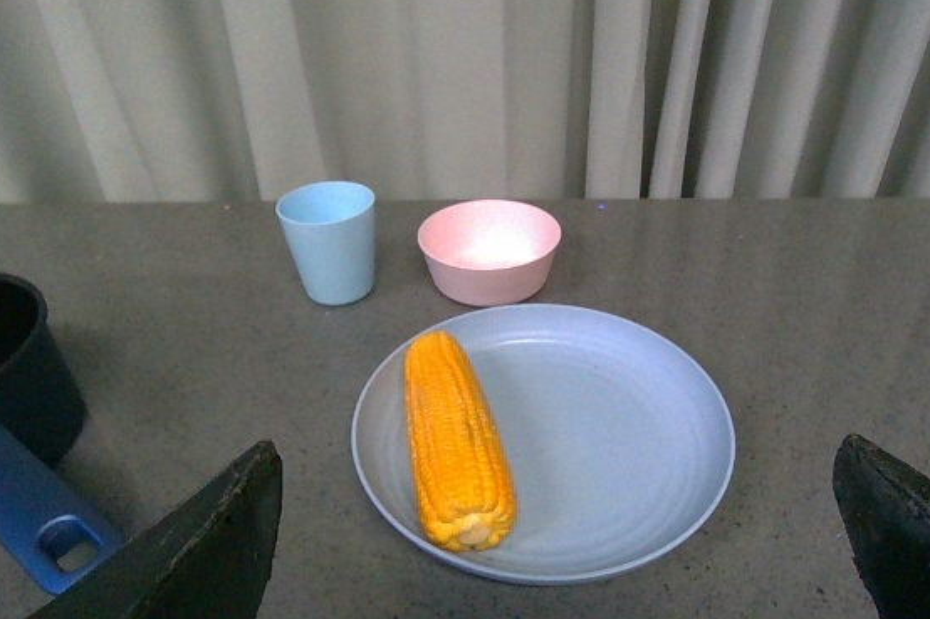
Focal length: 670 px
Q: If a cloth were dragged sideways across the view toward the left, which would be the final one it met, the pot handle located at (42, 524) or the corn located at (464, 487)?
A: the pot handle
Q: From the camera's view, which side of the pot handle located at (42, 524) should I push, left or right, to slide it toward the corn located at (464, 487)?
A: left
